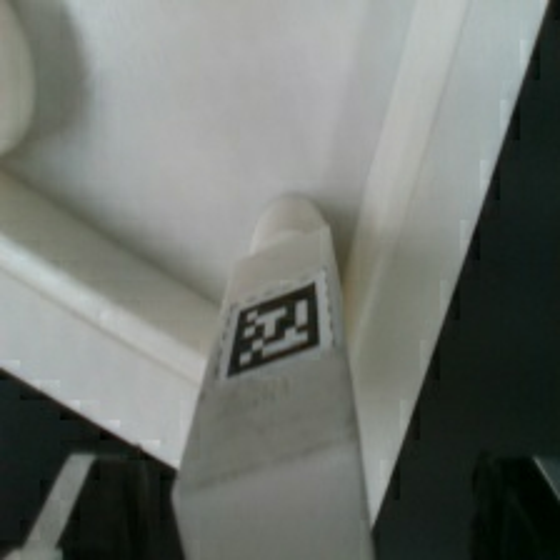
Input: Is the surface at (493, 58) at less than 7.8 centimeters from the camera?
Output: no
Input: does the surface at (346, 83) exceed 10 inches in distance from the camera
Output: no
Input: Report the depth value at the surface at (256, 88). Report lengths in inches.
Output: It's about 6 inches away.
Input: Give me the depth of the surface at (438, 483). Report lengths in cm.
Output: Around 17 centimeters.
